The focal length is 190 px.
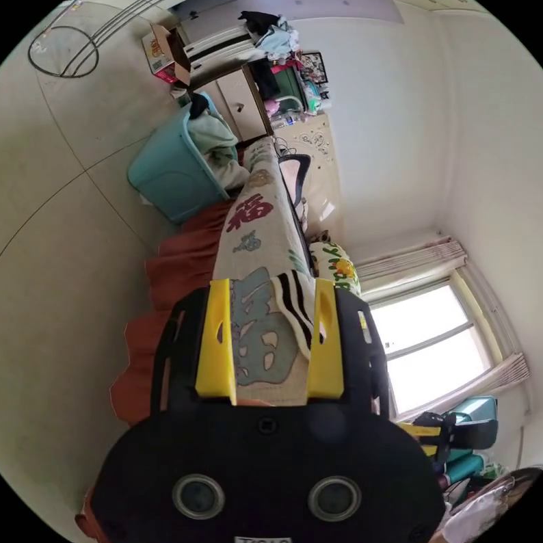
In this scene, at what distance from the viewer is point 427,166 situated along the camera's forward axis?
1.78 metres

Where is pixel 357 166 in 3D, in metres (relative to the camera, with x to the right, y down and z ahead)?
(0.990, -1.220, 1.904)

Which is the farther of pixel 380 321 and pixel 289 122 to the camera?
pixel 380 321

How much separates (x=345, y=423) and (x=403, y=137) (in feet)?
8.78

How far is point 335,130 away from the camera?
63.67 inches

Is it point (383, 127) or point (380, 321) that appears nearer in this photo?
point (383, 127)

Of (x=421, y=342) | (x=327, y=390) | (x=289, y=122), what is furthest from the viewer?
(x=421, y=342)

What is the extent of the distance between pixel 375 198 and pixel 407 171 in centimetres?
58.2

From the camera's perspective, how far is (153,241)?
24.30 inches

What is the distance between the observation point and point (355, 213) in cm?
236.3

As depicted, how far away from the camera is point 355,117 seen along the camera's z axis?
58.80 inches

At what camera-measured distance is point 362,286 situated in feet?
7.45

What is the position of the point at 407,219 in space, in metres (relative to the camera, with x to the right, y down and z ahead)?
(2.048, -0.784, 2.394)

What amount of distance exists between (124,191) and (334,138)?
1.99m

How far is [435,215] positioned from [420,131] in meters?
1.41

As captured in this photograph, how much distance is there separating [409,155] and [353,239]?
4.682 ft

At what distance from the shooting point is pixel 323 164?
1.86 metres

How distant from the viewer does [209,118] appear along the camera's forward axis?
534 millimetres

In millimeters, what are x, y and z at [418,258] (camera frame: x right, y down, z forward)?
(2054, -183, 2205)

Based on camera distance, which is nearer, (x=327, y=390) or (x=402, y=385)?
(x=327, y=390)

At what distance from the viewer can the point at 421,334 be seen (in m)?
1.91

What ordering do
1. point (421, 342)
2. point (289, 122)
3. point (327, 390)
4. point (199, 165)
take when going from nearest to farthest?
1. point (327, 390)
2. point (199, 165)
3. point (289, 122)
4. point (421, 342)

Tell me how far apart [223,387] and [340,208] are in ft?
8.39
